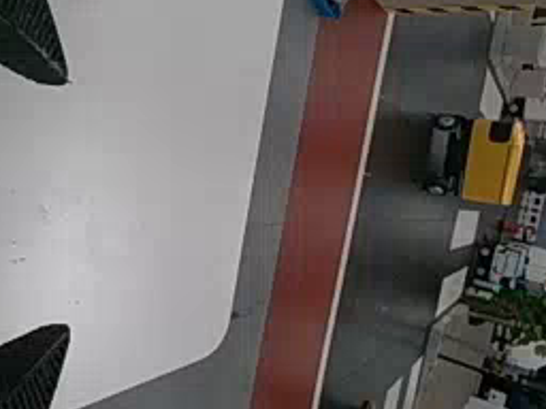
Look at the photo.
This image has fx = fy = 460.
Could you check which is nearer to the camera, the yellow wheeled machine @ [493, 162] or the surface at [489, 243]?
(a) the yellow wheeled machine @ [493, 162]
(b) the surface at [489, 243]
(a) the yellow wheeled machine @ [493, 162]
Determine the distance from the surface at [498, 90] to the yellow wheeled machine @ [493, 162].
(a) 0.78 m
(b) 6.40 m
(c) 3.18 m
(d) 1.58 m
(c) 3.18 m
which one closer to camera, the surface at [237, 303] or the surface at [227, 13]?
(a) the surface at [227, 13]
(b) the surface at [237, 303]
(a) the surface at [227, 13]
